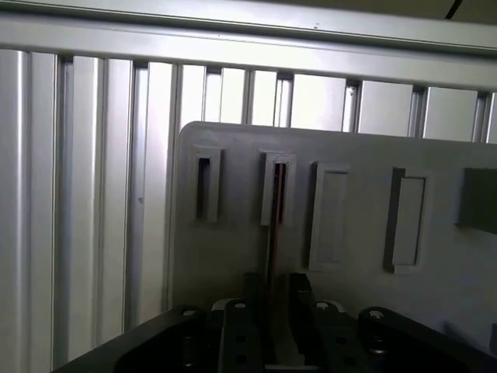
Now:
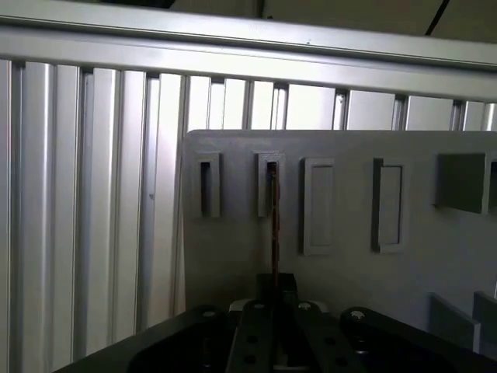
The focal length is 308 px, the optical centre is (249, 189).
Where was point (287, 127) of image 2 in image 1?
[292, 123]
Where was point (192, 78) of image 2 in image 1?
[184, 67]
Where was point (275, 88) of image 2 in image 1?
[278, 78]
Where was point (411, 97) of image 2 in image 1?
[430, 89]
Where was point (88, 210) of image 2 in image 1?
[68, 216]
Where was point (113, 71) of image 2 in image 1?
[96, 60]
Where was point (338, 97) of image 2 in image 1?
[349, 89]
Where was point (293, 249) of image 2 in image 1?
[299, 260]
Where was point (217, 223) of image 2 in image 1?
[214, 230]
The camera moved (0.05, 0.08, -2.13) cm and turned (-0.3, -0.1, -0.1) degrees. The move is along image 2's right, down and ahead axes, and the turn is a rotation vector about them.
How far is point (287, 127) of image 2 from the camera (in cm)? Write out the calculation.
In image 1: (292, 123)
Lens distortion: small
With the camera's turn undone = (292, 123) rotated by (0.3, 0.1, 0.1) degrees = (293, 121)
Parallax in x = 293 − 287 = 6 px, too small to triangulate
Estimated depth ≈ 19.3 cm
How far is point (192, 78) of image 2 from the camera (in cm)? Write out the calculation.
In image 1: (184, 67)
Lens distortion: small
With the camera's turn undone = (184, 67) rotated by (0.3, 0.1, 0.1) degrees = (185, 65)
Parallax in y = 65 − 78 = -13 px
Pixels from centre = 65 − 189 = -124 px
Depth = (focal length × move down − pixels from centre × move ahead) ÷ parallax = (308 × 0.08 − (-124) × (-2.13)) ÷ (-13) = (24.64 − 264.12) ÷ (-13) = -239.48 ÷ (-13) = 18.4 cm
